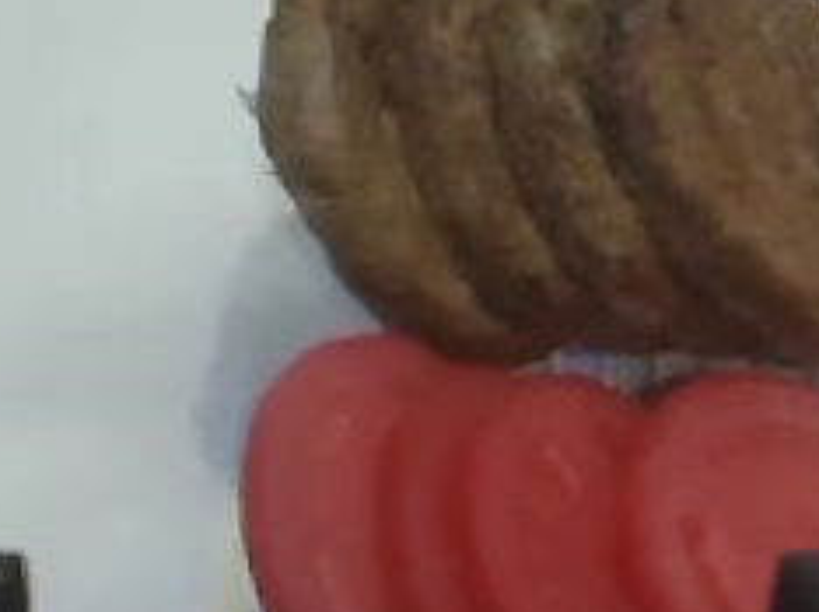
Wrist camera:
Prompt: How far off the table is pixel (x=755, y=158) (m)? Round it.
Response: 0.05 meters

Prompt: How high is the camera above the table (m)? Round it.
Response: 0.32 meters

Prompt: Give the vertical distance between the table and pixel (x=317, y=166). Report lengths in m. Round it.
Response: 0.08 meters

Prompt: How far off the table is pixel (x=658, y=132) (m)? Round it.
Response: 0.07 meters

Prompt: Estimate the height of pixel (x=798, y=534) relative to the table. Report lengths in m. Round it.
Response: 0.03 meters

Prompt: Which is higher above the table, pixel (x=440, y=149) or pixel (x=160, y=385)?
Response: Pixel (x=440, y=149)

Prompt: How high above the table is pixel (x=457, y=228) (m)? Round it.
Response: 0.06 meters

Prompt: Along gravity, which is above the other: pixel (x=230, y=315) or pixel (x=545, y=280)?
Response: Pixel (x=545, y=280)

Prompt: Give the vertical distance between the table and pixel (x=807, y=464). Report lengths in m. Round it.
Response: 0.03 meters

